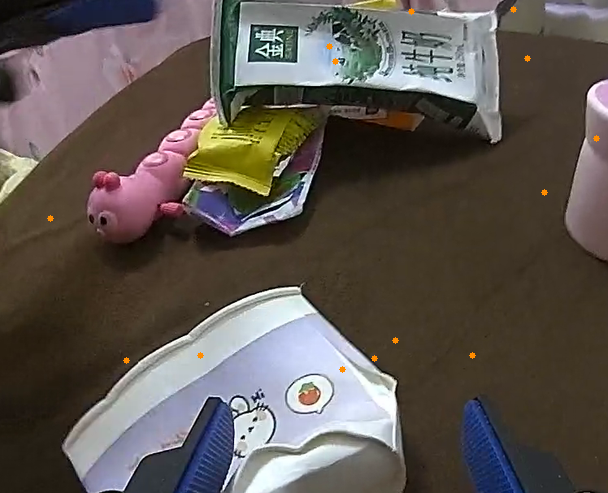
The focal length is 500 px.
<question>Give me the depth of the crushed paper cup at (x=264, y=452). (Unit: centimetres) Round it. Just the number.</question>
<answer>12</answer>
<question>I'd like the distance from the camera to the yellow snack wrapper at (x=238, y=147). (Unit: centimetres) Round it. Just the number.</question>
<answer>25</answer>
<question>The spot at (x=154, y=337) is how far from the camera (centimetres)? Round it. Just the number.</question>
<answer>20</answer>
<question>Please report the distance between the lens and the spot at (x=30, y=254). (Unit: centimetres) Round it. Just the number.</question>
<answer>27</answer>
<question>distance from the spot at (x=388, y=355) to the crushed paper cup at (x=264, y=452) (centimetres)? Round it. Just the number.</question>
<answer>7</answer>
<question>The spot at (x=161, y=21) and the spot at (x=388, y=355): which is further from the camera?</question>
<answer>spot at (x=161, y=21)</answer>
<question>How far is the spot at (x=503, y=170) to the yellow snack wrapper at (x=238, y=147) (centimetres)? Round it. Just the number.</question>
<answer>14</answer>
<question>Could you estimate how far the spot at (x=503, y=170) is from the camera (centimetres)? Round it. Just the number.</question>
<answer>25</answer>
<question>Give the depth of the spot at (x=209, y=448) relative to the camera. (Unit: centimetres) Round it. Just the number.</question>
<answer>10</answer>
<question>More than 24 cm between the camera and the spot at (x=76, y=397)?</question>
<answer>no</answer>
